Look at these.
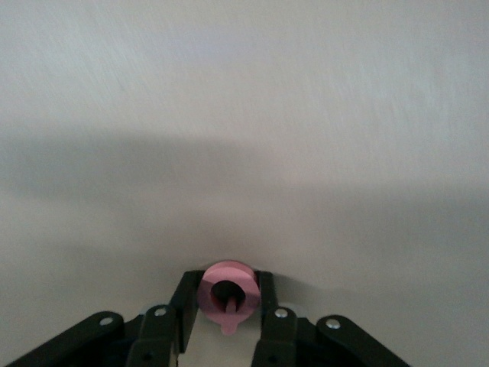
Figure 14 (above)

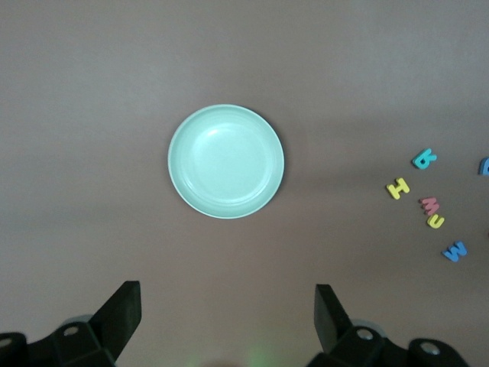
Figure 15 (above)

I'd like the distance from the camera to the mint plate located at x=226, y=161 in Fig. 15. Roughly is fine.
53 centimetres
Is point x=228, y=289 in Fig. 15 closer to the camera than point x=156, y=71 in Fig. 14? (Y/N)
N
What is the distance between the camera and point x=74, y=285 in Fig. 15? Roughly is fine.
61 centimetres
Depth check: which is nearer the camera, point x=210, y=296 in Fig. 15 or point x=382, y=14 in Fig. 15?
Point x=382, y=14 in Fig. 15
